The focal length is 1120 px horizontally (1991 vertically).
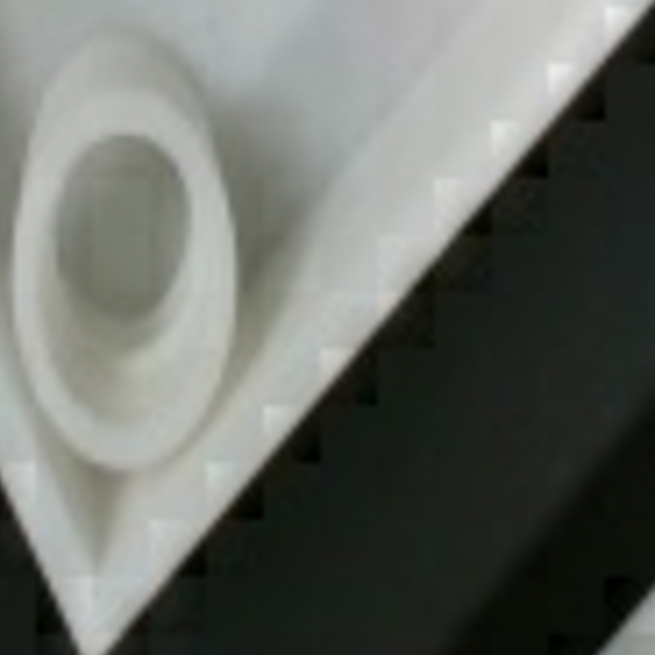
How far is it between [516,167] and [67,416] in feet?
0.270

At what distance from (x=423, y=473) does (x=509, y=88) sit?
52 mm

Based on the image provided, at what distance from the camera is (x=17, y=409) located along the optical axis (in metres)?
0.160

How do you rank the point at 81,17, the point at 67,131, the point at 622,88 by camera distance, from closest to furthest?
the point at 67,131, the point at 81,17, the point at 622,88

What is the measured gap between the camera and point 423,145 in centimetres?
17.6

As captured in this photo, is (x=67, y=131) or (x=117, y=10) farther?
(x=117, y=10)

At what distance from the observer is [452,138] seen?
0.561 ft

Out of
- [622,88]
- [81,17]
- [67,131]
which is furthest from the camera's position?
[622,88]

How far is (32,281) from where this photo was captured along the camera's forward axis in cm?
15.9

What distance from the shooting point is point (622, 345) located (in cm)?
20.9

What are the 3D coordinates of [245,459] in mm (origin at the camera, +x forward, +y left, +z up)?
(168, 12, -11)

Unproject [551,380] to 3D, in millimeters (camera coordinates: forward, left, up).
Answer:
(208, -39, -5)

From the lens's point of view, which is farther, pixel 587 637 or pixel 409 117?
pixel 587 637

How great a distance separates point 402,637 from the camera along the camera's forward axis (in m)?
0.212

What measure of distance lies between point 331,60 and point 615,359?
0.200ft

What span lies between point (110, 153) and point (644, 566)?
107 mm

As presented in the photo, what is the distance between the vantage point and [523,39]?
6.85 inches

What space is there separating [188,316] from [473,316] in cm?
5.4

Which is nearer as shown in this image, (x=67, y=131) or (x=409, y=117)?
(x=67, y=131)

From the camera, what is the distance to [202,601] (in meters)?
0.204

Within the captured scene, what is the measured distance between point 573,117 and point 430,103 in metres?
0.030

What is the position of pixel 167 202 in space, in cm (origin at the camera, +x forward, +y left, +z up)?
(18.8, 2.7, 1.2)

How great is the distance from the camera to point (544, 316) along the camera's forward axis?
0.205m
